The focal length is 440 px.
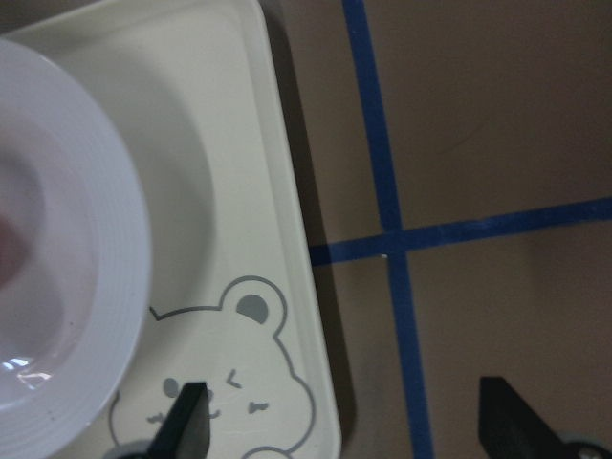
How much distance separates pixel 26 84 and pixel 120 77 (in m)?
0.045

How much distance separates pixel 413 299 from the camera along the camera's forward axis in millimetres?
213

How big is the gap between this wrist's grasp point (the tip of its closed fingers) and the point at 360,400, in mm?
67

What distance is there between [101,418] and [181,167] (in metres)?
0.145

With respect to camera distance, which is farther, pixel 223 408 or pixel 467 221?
pixel 223 408

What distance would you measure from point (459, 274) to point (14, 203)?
0.798 ft

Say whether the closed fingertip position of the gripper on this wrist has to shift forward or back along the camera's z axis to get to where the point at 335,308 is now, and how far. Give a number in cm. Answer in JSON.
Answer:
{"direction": "forward", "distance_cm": 6.0}

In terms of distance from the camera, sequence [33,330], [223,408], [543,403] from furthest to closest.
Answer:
[33,330], [223,408], [543,403]

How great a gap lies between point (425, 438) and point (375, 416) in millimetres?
25

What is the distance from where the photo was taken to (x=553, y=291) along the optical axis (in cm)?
20.1

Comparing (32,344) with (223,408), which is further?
(32,344)

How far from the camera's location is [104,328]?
0.723 ft

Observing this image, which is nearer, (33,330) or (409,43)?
(409,43)

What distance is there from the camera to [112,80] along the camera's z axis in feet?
0.780

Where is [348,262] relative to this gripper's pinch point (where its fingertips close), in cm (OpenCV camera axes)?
(0.8, -4.1, 5.8)

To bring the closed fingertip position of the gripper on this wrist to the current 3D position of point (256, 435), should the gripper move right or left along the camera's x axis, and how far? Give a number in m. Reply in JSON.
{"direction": "left", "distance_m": 0.038}

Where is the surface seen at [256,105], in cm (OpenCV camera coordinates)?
(-2.6, -6.2, 22.2)

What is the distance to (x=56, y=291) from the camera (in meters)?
0.247

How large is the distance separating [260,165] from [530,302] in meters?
0.143

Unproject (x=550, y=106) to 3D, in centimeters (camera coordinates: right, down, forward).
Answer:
(10.8, -5.5, 19.9)

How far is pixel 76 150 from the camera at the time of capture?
0.219 m

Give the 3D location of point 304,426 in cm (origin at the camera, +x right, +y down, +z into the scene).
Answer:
(-0.2, 9.9, 22.2)

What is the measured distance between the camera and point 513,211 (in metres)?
0.203

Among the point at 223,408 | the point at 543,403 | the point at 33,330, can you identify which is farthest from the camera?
the point at 33,330

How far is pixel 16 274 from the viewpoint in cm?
25.2

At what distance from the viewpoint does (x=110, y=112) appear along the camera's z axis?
0.783ft

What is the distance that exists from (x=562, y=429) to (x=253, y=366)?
0.485ft
